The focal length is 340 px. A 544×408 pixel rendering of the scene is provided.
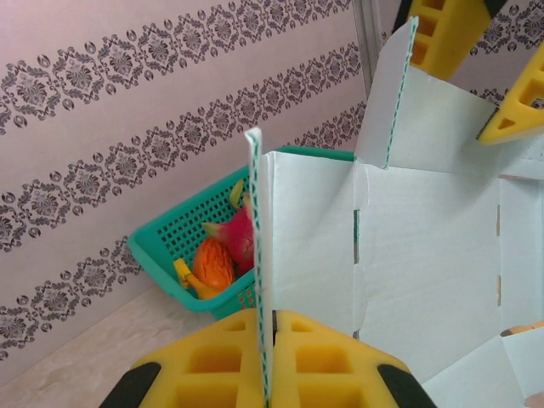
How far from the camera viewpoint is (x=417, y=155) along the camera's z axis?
0.15 meters

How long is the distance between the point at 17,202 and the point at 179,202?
0.737ft

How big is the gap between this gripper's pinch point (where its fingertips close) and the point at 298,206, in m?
0.04

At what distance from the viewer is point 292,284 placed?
10.2 cm

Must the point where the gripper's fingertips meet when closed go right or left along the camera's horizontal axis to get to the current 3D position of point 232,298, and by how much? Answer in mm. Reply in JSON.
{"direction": "left", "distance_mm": 37}

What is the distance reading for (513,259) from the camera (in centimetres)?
21.7

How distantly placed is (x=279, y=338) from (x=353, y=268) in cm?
5.7

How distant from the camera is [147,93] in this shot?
1.635 ft

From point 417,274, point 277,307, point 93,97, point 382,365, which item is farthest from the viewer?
point 93,97

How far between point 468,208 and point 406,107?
0.256ft

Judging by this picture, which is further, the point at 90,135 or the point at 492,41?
the point at 492,41

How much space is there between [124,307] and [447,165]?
52.9 cm

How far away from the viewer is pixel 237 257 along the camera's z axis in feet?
1.55

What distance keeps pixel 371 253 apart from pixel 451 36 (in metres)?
0.11

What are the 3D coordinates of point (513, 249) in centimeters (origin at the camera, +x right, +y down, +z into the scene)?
(16.3, 2.8, 21.7)

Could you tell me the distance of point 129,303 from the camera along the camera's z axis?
547 mm

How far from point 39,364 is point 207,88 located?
49.0 cm

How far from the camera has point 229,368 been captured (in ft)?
0.24

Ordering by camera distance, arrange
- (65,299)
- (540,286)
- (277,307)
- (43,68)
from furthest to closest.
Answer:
1. (65,299)
2. (43,68)
3. (540,286)
4. (277,307)

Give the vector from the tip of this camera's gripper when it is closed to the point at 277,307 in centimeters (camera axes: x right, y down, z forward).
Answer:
(0.2, -0.5, 0.4)

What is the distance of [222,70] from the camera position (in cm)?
56.2

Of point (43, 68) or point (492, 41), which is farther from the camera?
point (492, 41)

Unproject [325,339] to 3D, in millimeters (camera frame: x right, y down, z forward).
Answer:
(13, 29, 73)

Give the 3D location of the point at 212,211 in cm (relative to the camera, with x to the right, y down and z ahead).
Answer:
(-9.5, 0.8, 58.9)

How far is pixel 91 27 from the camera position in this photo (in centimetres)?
43.8

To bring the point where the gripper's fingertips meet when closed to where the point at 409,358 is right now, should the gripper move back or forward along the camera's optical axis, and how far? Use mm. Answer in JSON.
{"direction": "forward", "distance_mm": 54}

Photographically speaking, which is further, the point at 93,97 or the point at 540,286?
the point at 93,97
